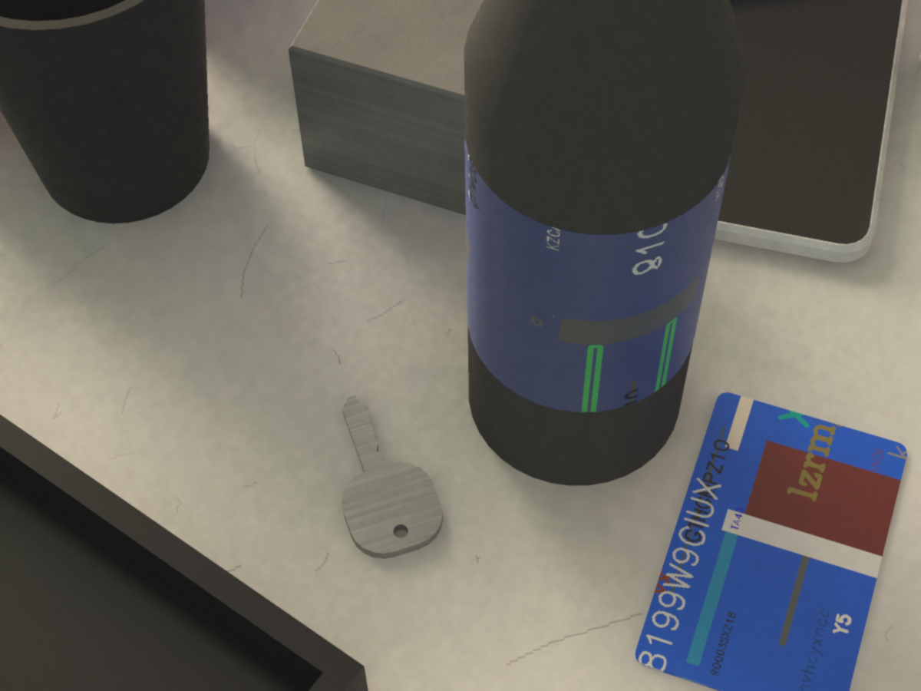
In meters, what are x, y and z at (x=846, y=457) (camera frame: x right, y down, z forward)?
(0.106, 0.031, 0.452)

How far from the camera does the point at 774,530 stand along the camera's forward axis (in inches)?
17.32

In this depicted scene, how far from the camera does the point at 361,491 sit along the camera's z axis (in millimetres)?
445

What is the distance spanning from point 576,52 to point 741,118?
20.0 cm

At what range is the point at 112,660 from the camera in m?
0.420

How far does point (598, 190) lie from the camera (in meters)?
0.339

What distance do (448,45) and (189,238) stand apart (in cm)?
10.0

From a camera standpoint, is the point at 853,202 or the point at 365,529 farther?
the point at 853,202

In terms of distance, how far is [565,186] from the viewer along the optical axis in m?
0.340

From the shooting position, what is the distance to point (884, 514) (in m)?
0.442

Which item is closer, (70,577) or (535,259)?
(535,259)

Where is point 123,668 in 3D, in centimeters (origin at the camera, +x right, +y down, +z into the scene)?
(-8.6, 8.2, 41.9)

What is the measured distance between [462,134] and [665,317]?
0.106m

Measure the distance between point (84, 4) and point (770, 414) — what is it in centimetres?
23.7

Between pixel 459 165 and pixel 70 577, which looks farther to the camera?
pixel 459 165

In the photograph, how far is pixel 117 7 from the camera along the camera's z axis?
0.416 metres

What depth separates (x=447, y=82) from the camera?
456mm
